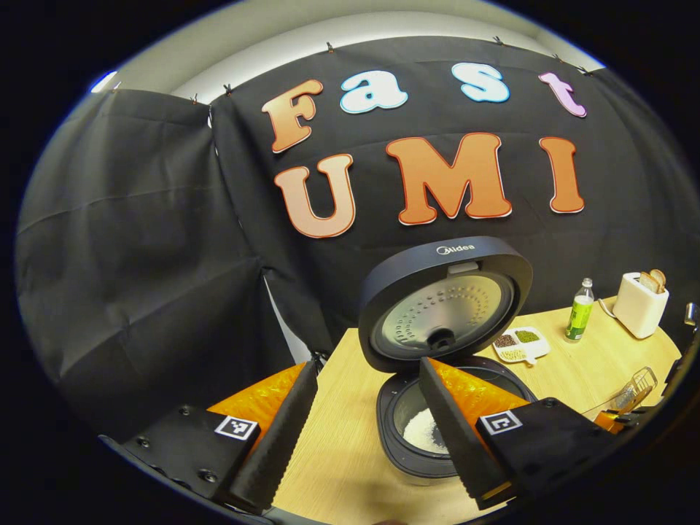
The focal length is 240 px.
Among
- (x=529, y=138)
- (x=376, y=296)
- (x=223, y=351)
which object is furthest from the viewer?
(x=223, y=351)

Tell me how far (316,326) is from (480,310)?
40.08 inches

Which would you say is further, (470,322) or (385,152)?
(385,152)

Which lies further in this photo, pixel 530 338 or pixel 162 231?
pixel 162 231

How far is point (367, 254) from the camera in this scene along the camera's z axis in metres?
0.82

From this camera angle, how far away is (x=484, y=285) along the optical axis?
24.3cm

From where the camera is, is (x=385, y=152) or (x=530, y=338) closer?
(x=530, y=338)

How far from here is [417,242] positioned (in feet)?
2.41

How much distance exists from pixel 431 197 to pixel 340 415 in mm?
733

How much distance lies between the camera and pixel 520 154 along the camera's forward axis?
511 millimetres

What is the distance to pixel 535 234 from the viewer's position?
567mm

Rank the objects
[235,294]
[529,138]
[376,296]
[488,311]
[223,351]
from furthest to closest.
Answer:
[235,294] > [223,351] > [529,138] > [488,311] > [376,296]

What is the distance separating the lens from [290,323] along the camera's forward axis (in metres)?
1.16

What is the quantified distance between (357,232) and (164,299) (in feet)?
2.30

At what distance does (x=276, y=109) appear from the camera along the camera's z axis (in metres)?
0.76

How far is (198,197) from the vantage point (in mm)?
767

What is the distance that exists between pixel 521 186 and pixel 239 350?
48.77 inches

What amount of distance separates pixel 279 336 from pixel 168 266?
735 millimetres

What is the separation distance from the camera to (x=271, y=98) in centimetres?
74.3

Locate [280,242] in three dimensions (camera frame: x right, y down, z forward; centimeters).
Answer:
(-31.4, -10.2, 101.2)

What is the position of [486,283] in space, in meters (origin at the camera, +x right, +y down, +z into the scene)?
(0.161, 0.028, 0.239)

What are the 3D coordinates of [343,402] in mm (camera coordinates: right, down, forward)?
(-22, 393, 482)

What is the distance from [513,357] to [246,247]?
112.7 cm
